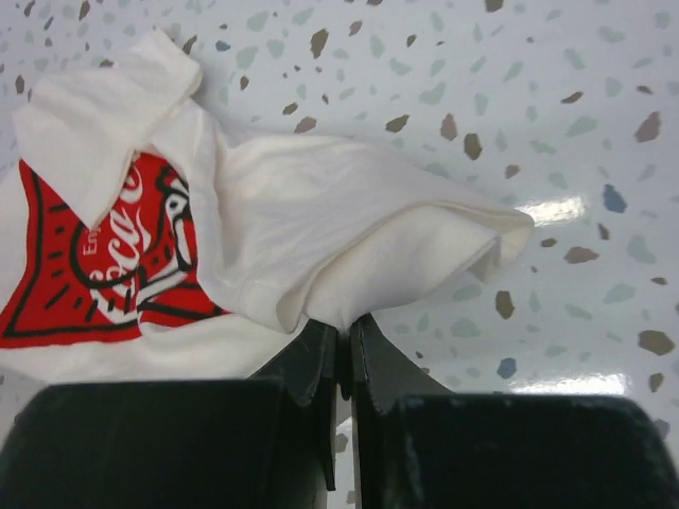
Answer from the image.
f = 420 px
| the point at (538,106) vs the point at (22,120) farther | point at (22,120) |
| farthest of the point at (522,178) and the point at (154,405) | point at (522,178) |
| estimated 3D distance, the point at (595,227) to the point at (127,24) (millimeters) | 451 |
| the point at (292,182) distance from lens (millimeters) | 306 |
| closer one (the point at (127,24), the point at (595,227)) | point at (595,227) |
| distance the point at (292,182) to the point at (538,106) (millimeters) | 187 |
